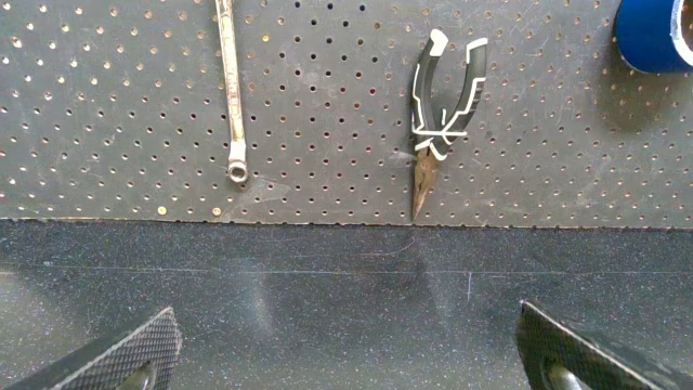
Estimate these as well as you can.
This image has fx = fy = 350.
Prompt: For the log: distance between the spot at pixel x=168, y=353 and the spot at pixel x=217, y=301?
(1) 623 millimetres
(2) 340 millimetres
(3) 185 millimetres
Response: (3)

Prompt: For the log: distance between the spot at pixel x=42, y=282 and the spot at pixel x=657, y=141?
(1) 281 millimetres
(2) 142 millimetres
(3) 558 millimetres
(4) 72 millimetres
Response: (3)

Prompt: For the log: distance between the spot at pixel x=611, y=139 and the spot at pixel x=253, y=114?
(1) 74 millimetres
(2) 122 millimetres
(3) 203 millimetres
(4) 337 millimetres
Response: (4)

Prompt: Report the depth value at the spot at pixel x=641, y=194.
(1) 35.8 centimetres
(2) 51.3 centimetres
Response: (1)

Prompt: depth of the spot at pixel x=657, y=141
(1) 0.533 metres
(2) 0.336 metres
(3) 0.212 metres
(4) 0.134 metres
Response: (2)

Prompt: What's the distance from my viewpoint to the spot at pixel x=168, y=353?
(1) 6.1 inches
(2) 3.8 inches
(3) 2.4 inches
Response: (2)

